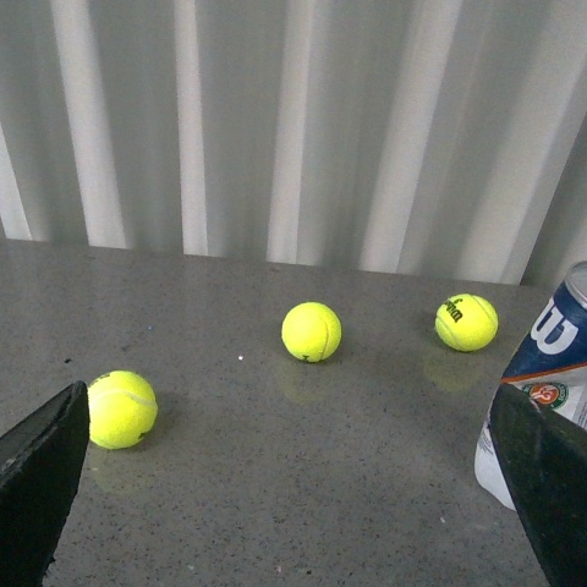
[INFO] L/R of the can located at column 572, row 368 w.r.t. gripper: Right.
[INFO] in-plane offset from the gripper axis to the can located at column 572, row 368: Right by 8 in, then down by 5 in.
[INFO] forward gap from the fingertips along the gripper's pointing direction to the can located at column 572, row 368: 7 in.
